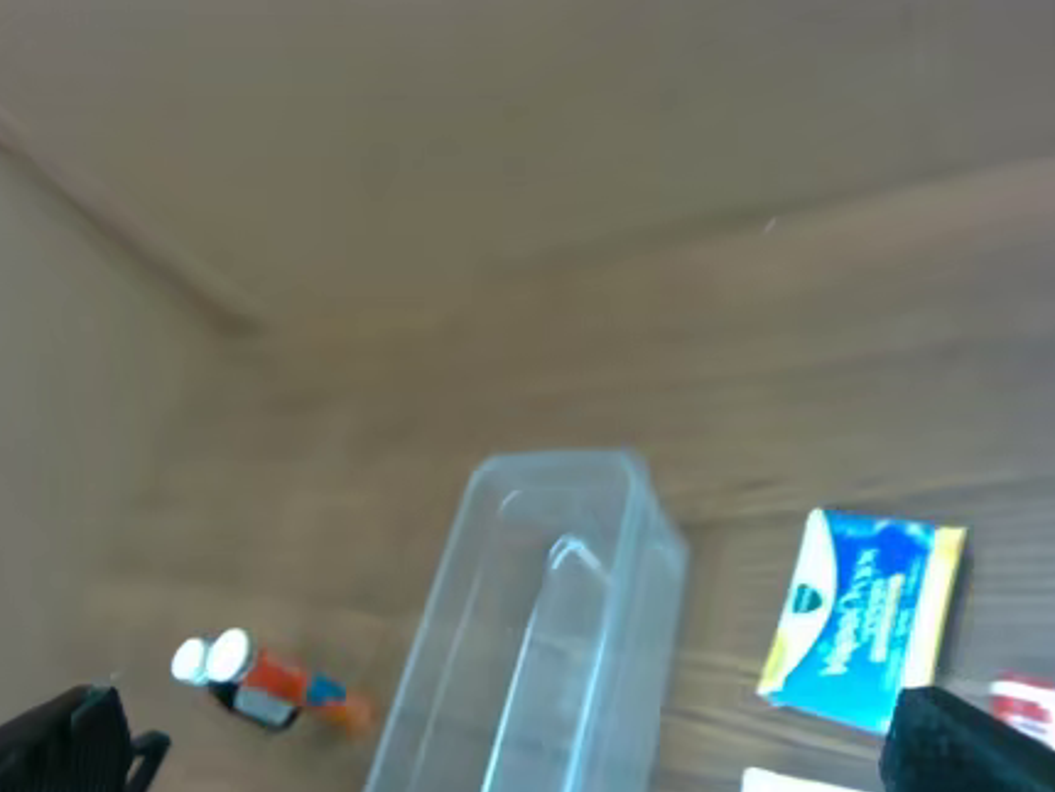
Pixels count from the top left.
Input: If a wiper moved leftward across the whole photo, which would it pass later, the white cap near x=226, y=663 or the blue packet near x=855, y=651?
Output: The white cap.
Input: Would moving the blue packet near x=855, y=651 leftward in the camera view bring it horizontally closer to the white cap near x=226, y=663?
Output: Yes.
